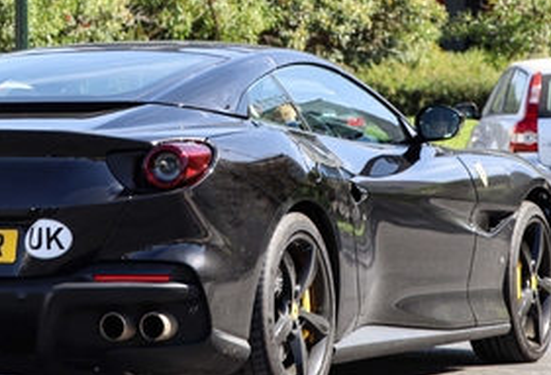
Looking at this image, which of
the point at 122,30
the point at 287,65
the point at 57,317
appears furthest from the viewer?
the point at 122,30

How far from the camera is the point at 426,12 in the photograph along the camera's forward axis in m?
51.8

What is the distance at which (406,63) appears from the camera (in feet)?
169

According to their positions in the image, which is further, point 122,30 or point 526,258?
point 122,30

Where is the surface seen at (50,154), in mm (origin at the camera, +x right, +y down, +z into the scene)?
(-786, -116, 7088)

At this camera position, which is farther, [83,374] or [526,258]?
[526,258]

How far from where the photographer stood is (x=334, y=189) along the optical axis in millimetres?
7931

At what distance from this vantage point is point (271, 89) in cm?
809

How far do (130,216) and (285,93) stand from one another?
134 centimetres

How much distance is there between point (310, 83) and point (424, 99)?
1669 inches

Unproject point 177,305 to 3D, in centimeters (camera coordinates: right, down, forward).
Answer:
(-34, 41, 708)

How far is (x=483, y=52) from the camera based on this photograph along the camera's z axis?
57625mm

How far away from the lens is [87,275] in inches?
277

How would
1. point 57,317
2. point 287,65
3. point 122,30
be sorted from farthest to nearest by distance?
1. point 122,30
2. point 287,65
3. point 57,317

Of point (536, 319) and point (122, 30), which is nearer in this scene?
point (536, 319)

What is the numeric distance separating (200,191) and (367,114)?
69.7 inches

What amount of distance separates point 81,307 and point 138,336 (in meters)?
0.24

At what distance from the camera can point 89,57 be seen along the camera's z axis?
322 inches

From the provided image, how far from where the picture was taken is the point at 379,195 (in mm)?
8309

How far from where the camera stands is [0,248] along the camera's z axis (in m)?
7.09

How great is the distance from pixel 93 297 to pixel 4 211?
435 mm

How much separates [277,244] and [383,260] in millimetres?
999

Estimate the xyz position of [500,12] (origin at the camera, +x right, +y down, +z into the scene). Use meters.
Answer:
(6.25, -4.85, 57.08)
